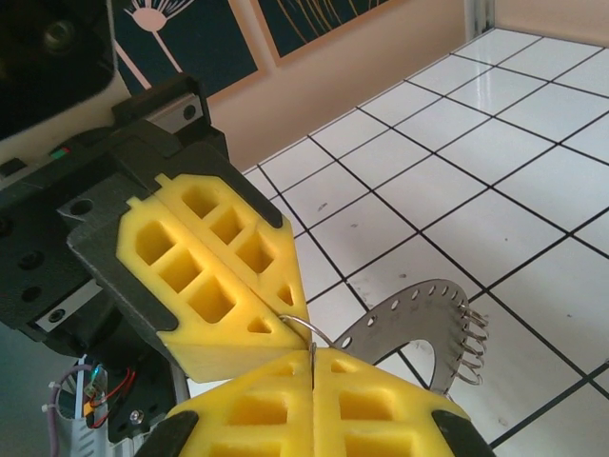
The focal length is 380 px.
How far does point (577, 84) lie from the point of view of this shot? 50.0 cm
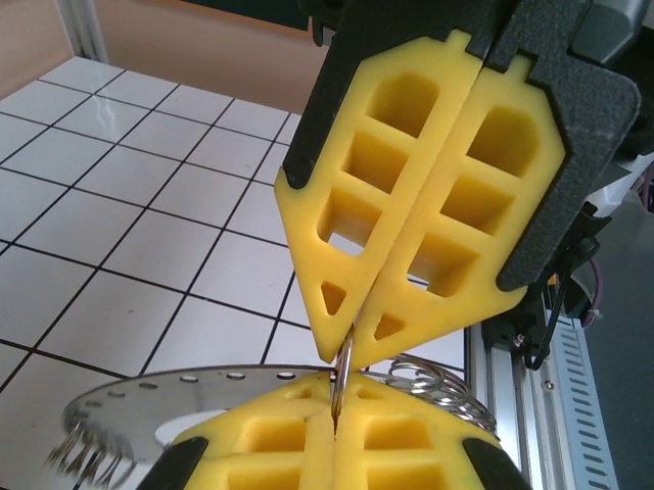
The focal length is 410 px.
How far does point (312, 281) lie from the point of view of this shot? 7.9 cm
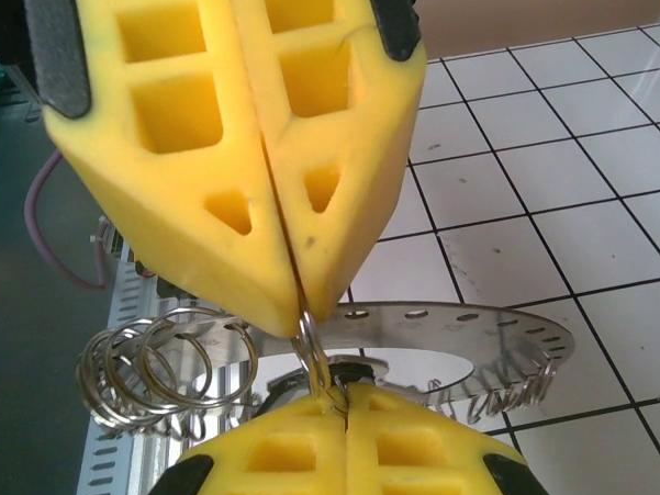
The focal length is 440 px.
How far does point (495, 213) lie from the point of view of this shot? 45.4 cm
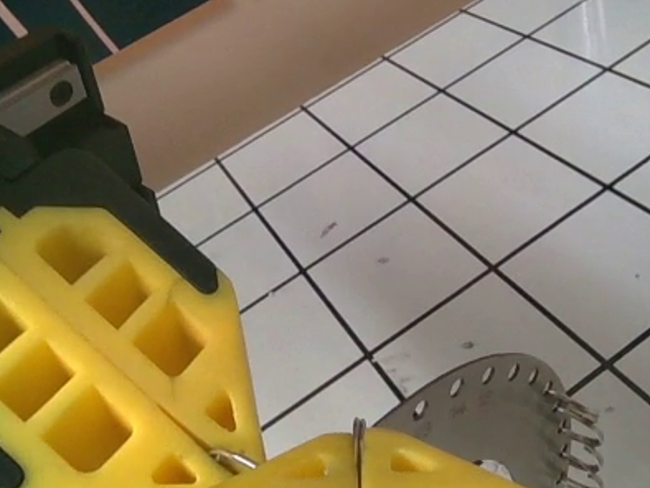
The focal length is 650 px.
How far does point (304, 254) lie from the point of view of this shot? 50.0 cm
